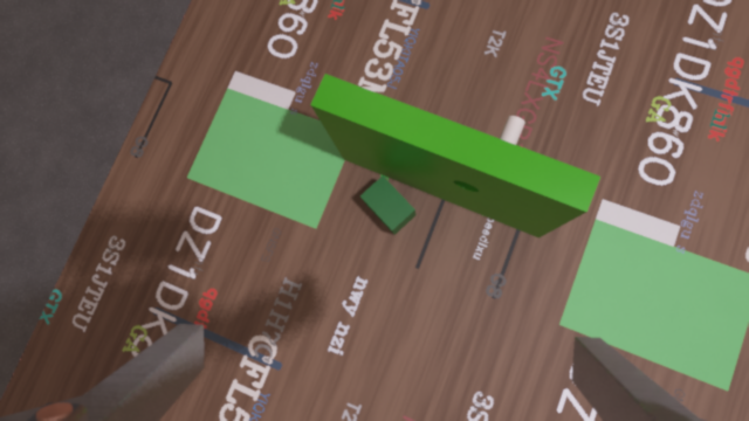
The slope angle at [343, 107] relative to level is 0°.
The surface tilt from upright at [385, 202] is 90°.
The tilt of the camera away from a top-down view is 12°.
